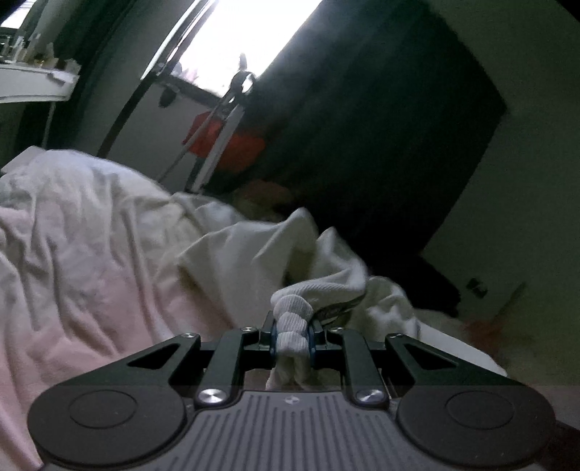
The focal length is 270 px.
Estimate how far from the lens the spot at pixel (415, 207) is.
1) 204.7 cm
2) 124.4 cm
1
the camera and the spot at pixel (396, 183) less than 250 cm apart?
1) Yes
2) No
1
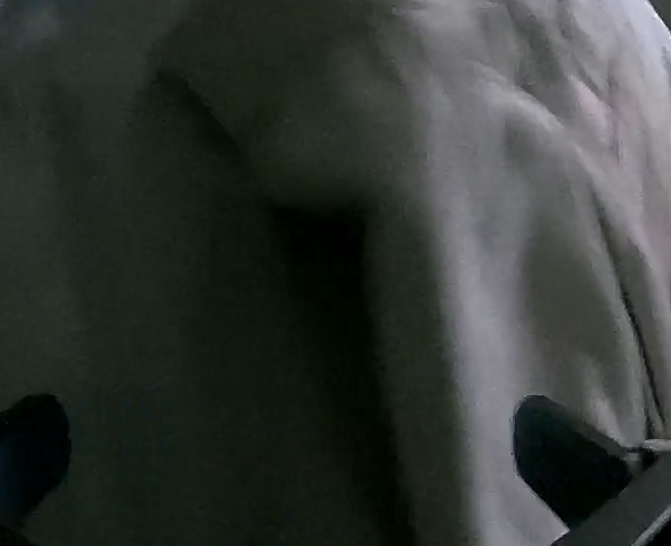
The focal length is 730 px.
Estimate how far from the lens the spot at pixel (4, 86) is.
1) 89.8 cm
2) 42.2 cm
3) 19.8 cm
3
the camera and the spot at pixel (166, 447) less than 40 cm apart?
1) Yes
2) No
1
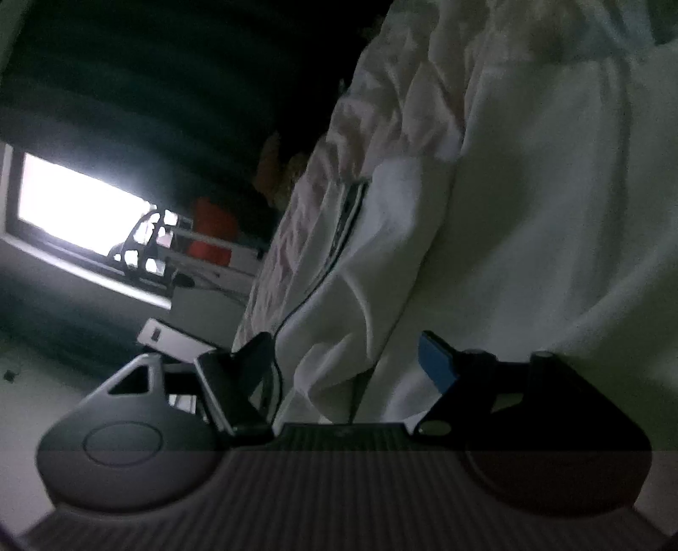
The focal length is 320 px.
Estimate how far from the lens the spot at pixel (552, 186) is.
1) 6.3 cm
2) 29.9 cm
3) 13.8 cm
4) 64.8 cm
3
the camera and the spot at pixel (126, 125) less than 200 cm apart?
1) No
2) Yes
2
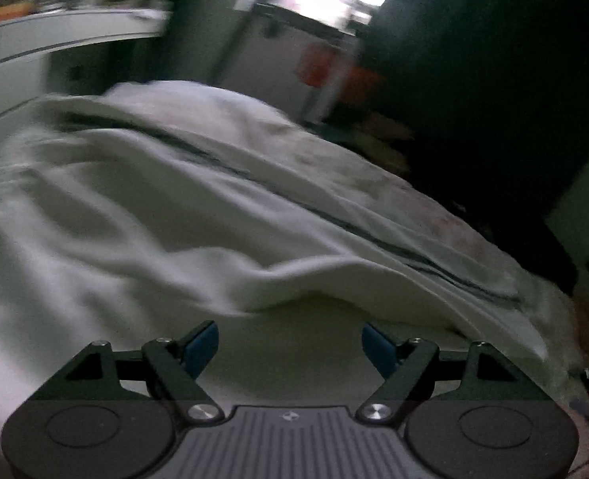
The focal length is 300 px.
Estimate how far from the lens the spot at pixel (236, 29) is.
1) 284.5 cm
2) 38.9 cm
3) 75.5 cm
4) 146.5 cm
4
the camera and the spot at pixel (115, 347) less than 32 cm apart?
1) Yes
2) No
1
